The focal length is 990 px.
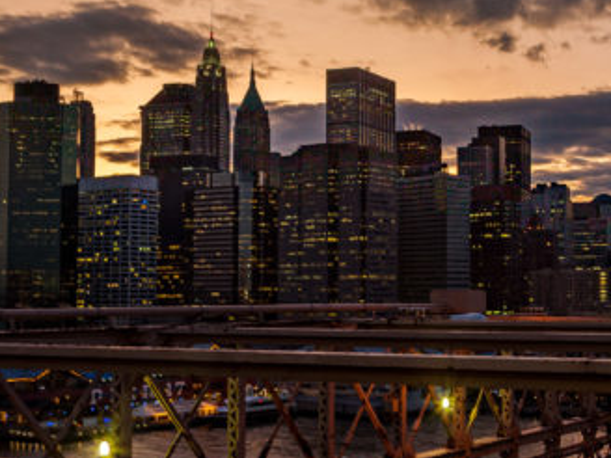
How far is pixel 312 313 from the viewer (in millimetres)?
22724

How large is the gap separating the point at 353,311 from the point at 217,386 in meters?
4.92

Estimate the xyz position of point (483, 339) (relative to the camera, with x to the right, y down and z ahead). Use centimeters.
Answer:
(238, 150, 1318)

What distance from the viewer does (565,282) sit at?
39.8 m

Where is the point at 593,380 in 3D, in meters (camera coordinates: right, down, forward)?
(2.56, 1.37, 8.65)

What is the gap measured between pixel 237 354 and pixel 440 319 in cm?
1472

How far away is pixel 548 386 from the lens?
8738 millimetres

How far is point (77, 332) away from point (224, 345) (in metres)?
2.10

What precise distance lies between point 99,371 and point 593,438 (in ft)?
51.8

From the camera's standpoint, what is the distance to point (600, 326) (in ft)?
53.2

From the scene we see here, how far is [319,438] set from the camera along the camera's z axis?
13540mm

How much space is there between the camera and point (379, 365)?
9.44 meters

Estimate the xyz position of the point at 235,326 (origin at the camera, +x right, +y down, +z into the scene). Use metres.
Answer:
(-1.16, 1.68, 17.54)

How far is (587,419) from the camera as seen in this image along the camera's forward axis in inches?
908

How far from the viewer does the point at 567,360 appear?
909 centimetres

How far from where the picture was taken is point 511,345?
44.0 feet

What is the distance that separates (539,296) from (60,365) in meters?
36.2
